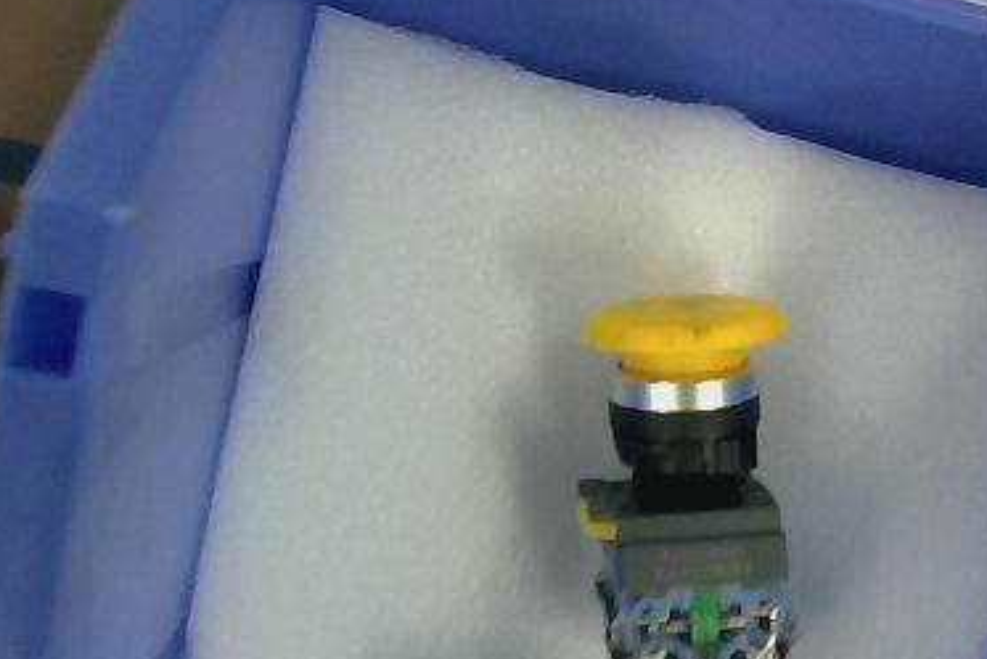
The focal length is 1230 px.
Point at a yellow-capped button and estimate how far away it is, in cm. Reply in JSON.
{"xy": [681, 334], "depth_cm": 23.3}
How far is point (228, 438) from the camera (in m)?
0.266
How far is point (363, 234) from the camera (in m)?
0.261
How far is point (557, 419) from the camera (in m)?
0.266
